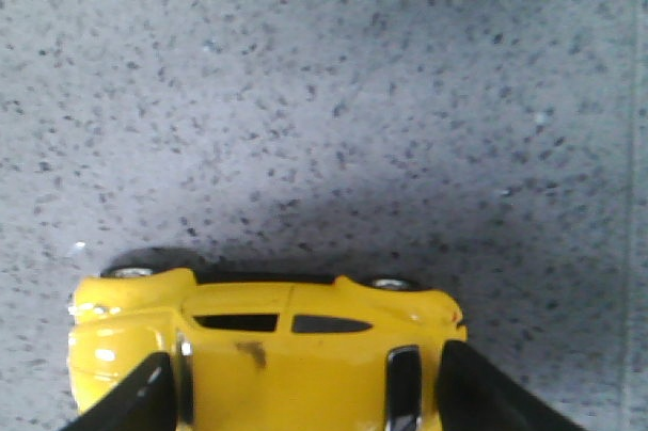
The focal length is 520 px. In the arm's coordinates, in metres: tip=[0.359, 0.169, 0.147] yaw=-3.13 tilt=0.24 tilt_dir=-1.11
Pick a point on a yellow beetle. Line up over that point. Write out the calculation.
Yellow beetle: pixel (304, 379)
Going straight down, the gripper lands at: (316, 387)
Error right in the picture ≈ -0.001 m
Error up in the picture ≈ 0.005 m
Picture right, in the arm's axes = (cos(yaw), sin(yaw)) = (cos(-3.13), sin(-3.13)) = (-1.000, -0.012)
Picture up, in the arm's axes = (-sin(yaw), cos(yaw)) = (0.012, -1.000)
Move = error right * picture right + error up * picture up = -0.001 * (-1.000, -0.012) + 0.005 * (0.012, -1.000) = (0.001, -0.005) m
Goal = tip + move = (0.359, 0.169) + (0.001, -0.005) = (0.360, 0.164) m
Distance to move = sqrt(0.001^2 + (-0.005)^2) = 0.005 m
Lined up before the move (within 0.02 m)? 0.005 < 0.02, so yes
